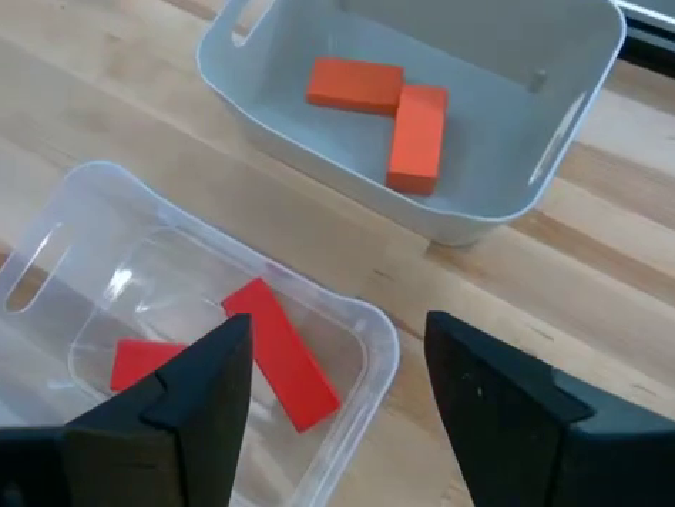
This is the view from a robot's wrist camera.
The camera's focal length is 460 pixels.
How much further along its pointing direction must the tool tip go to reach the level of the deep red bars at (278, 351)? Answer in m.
0.135 m
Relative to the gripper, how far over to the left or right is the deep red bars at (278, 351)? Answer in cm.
left 2.4 cm
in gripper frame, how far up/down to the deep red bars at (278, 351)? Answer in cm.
down 9.2 cm
